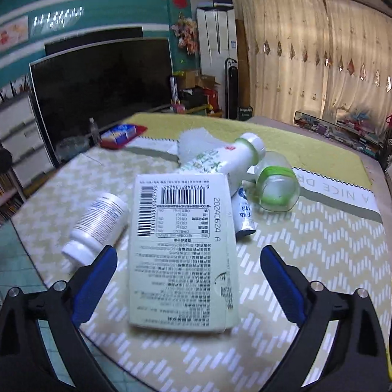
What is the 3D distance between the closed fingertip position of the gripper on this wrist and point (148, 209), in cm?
4.1

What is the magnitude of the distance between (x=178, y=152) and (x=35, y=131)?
1.242 metres

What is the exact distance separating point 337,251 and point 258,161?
145mm

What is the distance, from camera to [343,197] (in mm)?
220

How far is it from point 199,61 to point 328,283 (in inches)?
107.14

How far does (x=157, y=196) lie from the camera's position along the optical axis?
0.133m

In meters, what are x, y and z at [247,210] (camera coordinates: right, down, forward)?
(0.054, 0.015, 0.194)

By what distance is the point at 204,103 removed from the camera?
2045 mm

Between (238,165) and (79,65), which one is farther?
(79,65)

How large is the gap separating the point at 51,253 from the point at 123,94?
1773 millimetres

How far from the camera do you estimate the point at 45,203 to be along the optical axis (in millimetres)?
251

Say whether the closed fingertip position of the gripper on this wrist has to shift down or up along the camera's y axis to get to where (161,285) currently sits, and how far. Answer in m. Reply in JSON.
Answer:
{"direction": "down", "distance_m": 0.023}

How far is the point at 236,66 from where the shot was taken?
6.109 ft

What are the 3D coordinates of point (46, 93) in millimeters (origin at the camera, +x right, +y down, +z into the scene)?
(-1132, -795, 898)

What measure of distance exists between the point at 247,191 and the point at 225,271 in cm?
14.8

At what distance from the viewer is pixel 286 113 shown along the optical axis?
2.283 m

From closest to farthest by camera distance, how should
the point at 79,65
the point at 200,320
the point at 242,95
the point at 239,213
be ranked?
the point at 200,320 → the point at 239,213 → the point at 79,65 → the point at 242,95

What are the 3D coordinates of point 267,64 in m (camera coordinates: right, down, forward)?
(1.039, -1.861, 2.007)

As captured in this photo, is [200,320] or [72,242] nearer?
[200,320]

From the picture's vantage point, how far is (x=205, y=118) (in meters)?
0.415

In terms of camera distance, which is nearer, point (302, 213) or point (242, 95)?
point (302, 213)

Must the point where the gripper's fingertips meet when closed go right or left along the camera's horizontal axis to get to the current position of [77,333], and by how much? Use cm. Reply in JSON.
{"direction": "left", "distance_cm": 3.4}

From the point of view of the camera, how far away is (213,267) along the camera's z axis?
4.55 inches

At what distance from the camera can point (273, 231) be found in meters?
0.193

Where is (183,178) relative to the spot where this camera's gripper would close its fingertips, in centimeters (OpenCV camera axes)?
(-0.5, -5.1, 0.6)

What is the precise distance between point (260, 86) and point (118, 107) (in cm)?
199.4

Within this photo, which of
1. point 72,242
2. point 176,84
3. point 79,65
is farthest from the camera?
point 176,84
